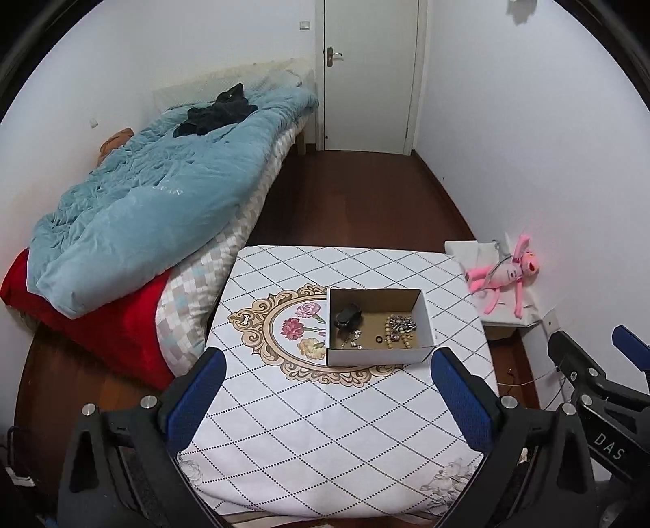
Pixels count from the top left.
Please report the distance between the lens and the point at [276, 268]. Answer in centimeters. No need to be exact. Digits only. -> 57
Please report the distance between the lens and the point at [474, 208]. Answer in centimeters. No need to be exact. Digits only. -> 120
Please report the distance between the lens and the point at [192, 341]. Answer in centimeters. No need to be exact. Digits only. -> 45
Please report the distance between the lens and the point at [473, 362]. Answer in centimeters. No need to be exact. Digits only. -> 40
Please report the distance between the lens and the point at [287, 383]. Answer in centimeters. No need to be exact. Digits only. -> 39
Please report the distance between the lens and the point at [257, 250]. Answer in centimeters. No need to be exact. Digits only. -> 61
